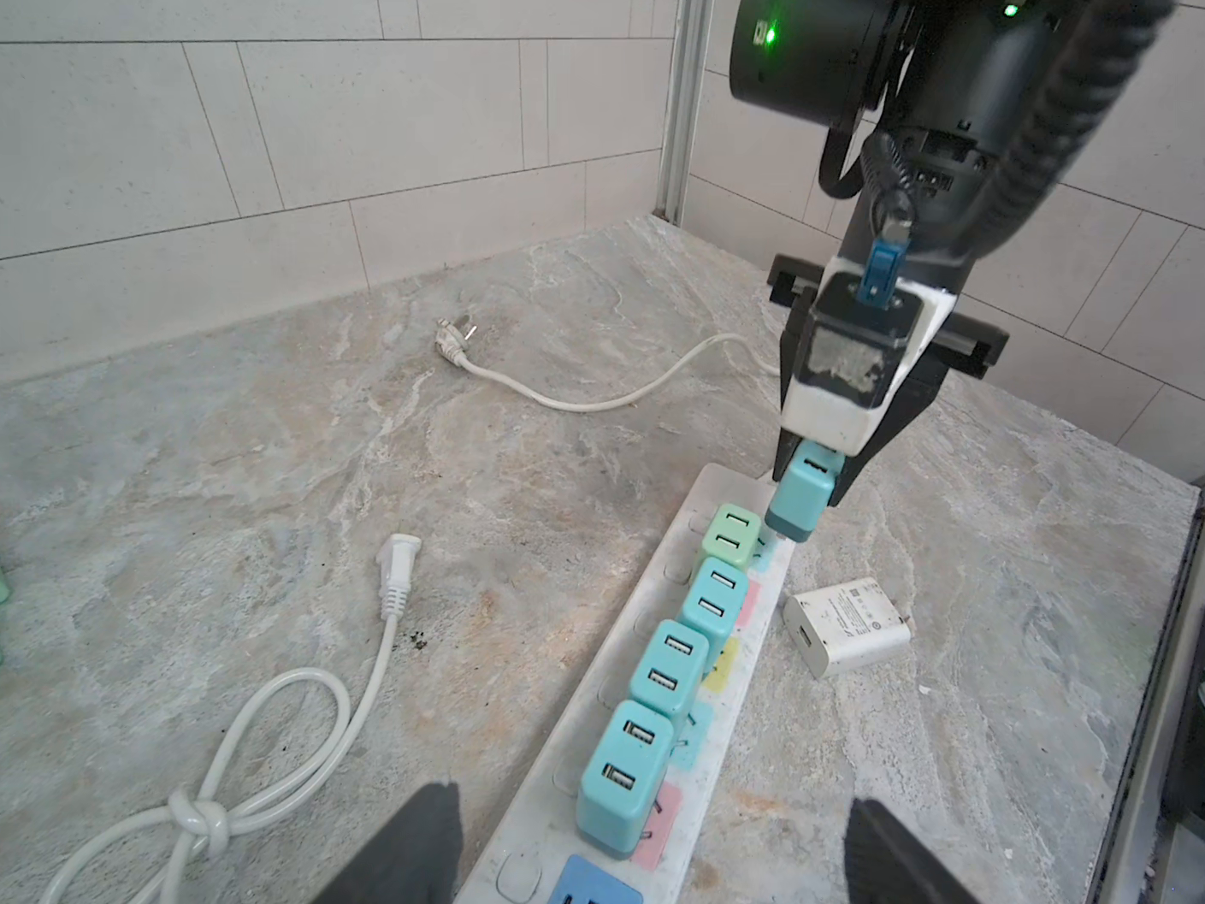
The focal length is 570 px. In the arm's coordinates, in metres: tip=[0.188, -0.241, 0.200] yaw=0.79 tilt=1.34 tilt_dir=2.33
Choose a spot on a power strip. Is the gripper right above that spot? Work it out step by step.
Power strip: at (505, 896)
Spot straight below the gripper: below the image
Error right in the image ≈ -0.041 m
Error up in the image ≈ 0.036 m
Image right, in the arm's axes = (cos(yaw), sin(yaw)) = (cos(0.79), sin(0.79)) = (0.704, 0.710)
Image up, in the arm's axes = (-sin(yaw), cos(yaw)) = (-0.710, 0.704)
Move = error right * image right + error up * image up = -0.041 * (0.704, 0.710) + 0.036 * (-0.710, 0.704) = (-0.054, -0.004) m
Goal = tip + move = (0.188, -0.241) + (-0.054, -0.004) = (0.134, -0.245) m
Length of the move = sqrt((-0.054)^2 + (-0.004)^2) = 0.054 m
Lined up (within 0.02 m)? 0.054 >= 0.02, so no
